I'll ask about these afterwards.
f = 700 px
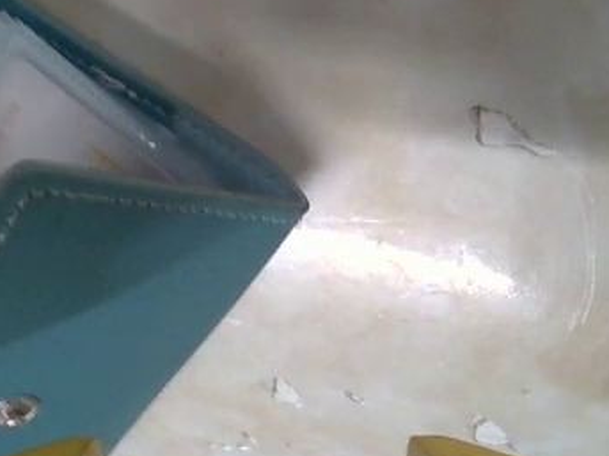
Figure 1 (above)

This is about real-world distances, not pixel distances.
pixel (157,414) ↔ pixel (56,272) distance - 9.3 centimetres
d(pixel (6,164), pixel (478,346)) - 10.6 centimetres
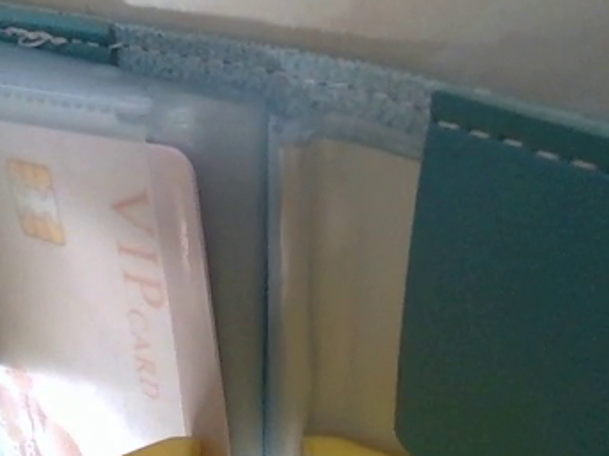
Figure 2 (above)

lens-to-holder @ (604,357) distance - 6.3 centimetres
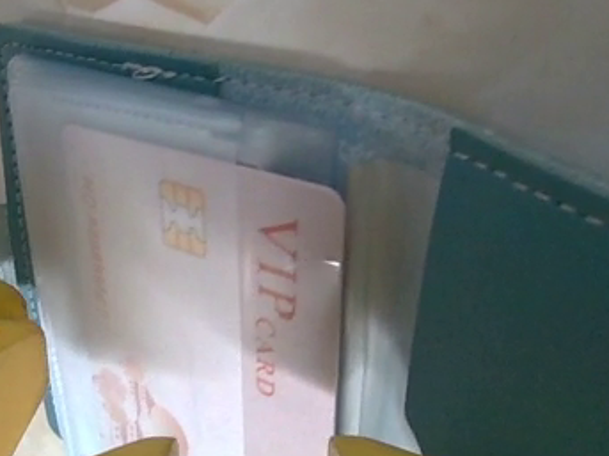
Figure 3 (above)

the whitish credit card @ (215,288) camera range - 11.1 centimetres
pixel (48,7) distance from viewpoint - 12.6 centimetres
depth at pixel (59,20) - 12.5 centimetres
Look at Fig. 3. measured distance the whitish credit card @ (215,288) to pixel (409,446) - 3.7 centimetres
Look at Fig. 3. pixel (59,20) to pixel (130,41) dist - 1.9 centimetres
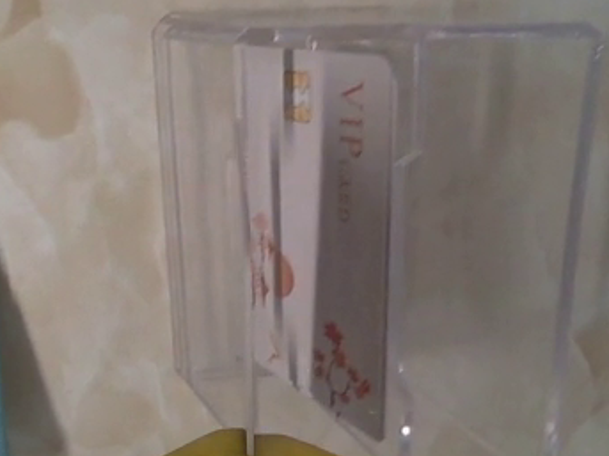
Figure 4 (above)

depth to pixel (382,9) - 18.4 centimetres
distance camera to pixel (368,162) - 13.9 centimetres
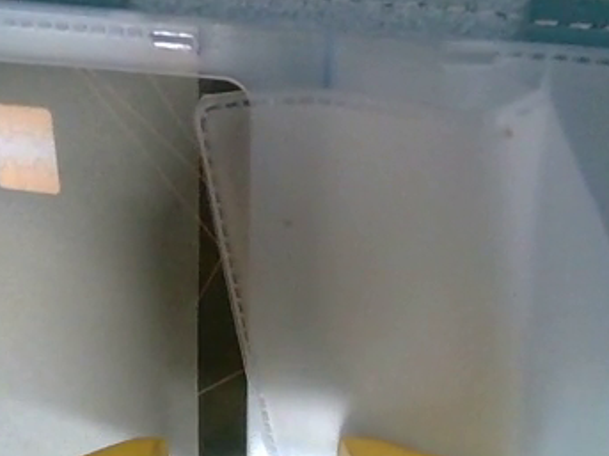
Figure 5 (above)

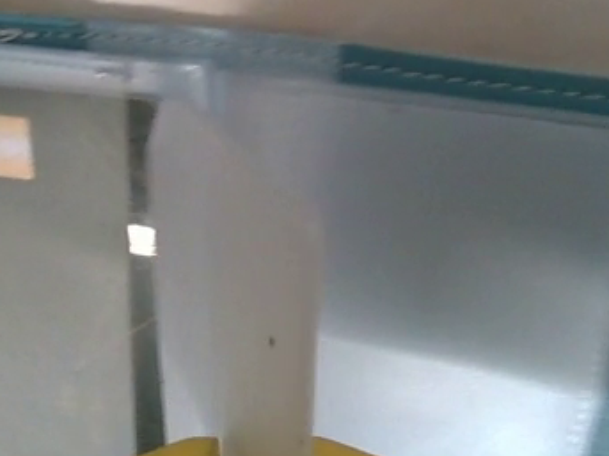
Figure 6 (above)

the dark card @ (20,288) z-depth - 12.4 centimetres
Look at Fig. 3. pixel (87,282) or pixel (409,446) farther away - Pixel (87,282)
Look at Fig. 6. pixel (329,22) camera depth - 10.7 centimetres
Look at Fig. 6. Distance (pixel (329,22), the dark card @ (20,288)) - 7.2 centimetres
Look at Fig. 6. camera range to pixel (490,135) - 11.0 centimetres
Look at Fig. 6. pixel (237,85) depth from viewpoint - 11.2 centimetres
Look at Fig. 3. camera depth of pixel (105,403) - 14.3 centimetres
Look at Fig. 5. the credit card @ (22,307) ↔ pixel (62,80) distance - 3.4 centimetres
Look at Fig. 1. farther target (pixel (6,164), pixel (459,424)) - Pixel (459,424)
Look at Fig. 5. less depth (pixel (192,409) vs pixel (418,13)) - Pixel (418,13)
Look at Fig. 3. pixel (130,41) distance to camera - 11.7 centimetres
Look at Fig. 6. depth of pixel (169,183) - 11.0 centimetres
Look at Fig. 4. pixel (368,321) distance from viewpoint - 14.9 centimetres
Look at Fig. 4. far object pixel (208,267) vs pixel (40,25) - Pixel (208,267)
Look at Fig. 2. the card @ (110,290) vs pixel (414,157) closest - Pixel (414,157)
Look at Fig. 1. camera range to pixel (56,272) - 9.3 centimetres
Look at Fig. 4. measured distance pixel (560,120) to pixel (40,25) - 14.4 centimetres
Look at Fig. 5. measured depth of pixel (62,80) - 8.0 centimetres
